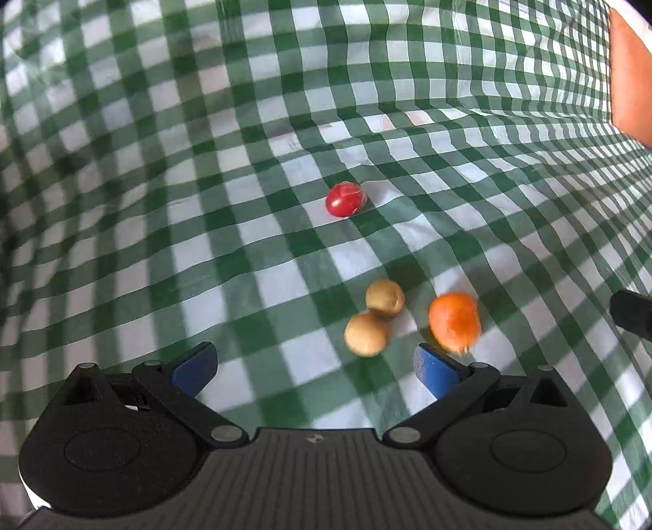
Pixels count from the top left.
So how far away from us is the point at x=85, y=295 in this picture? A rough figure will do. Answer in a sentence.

Its depth is about 8 inches.

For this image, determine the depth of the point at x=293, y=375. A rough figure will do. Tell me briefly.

Somewhere near 7 inches.

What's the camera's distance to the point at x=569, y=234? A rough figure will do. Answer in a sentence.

The camera is 10 inches from the point at x=569, y=234.

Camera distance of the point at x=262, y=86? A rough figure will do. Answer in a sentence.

I'd say 12 inches.

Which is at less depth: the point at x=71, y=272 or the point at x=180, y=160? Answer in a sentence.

Pretty sure it's the point at x=71, y=272.

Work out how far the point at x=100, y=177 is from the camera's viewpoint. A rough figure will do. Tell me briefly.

Looks like 11 inches.

